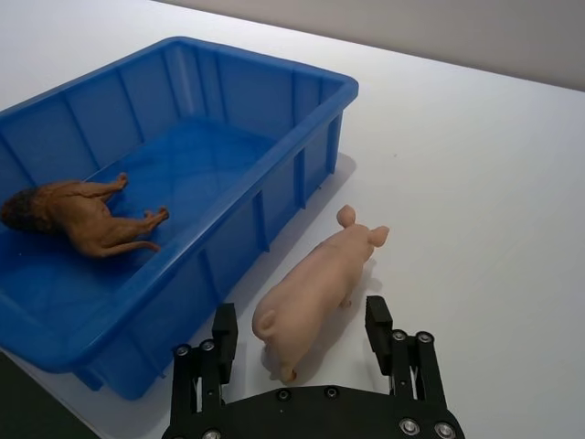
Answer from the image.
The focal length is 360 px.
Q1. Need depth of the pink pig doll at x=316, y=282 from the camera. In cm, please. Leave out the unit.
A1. 16.9

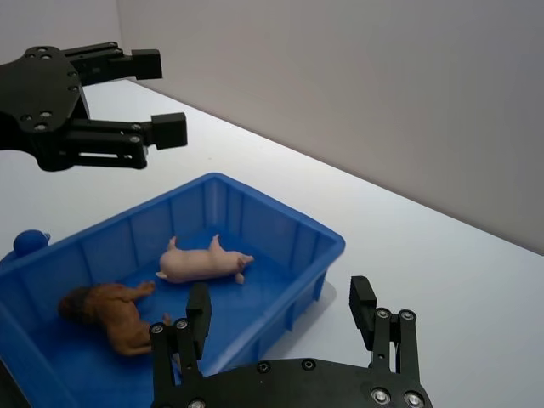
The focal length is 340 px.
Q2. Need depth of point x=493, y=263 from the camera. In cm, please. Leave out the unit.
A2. 42.0

